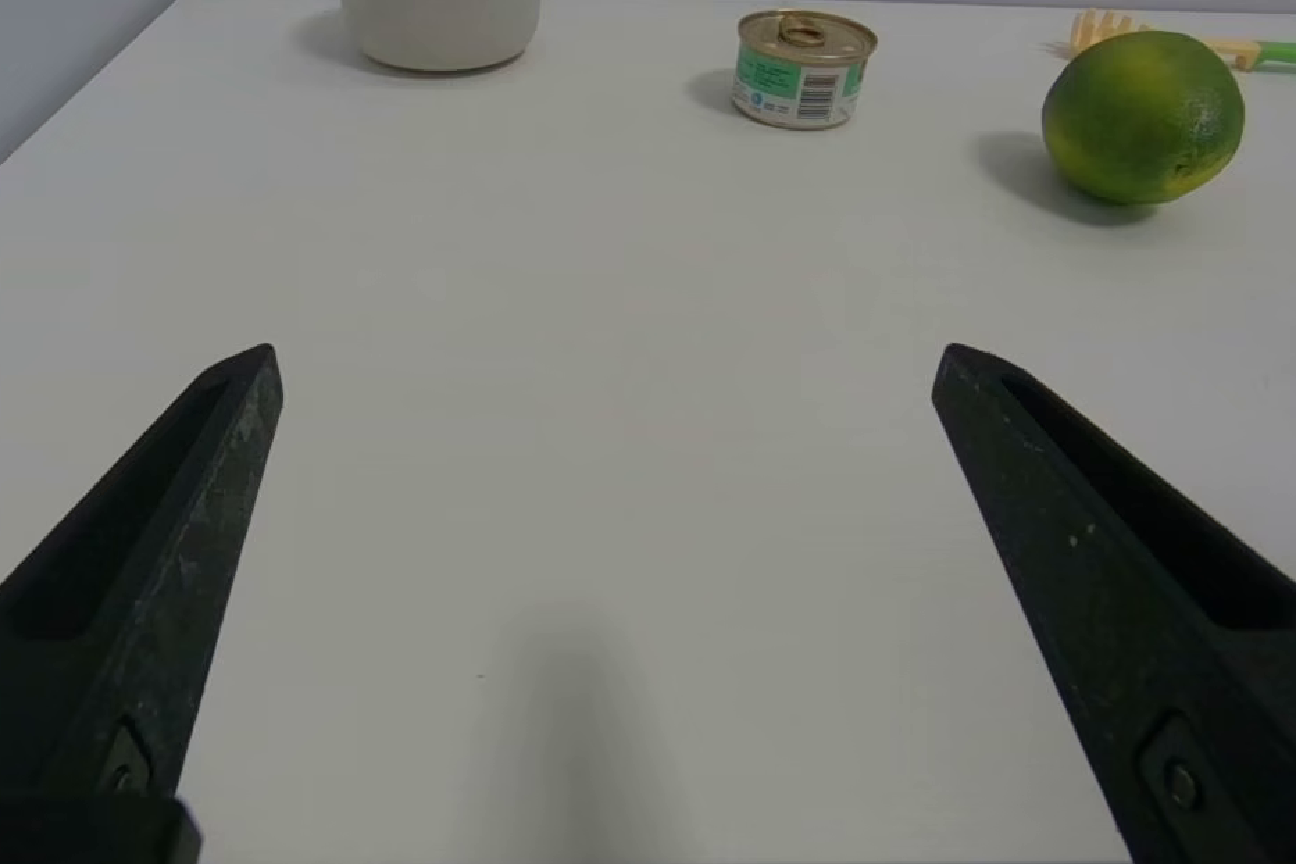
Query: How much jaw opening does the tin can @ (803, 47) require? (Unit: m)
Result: Around 0.058 meters, I'd say.
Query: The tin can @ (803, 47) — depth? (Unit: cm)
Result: Maybe 42.1 centimeters.
